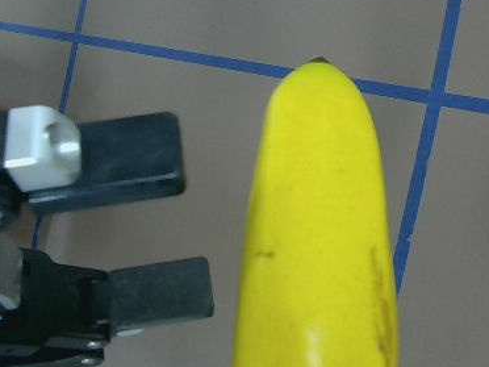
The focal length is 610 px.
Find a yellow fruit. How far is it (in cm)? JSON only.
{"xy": [316, 361], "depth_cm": 12.8}
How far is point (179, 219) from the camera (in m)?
0.562
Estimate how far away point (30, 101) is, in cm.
69.8
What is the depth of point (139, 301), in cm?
23.1
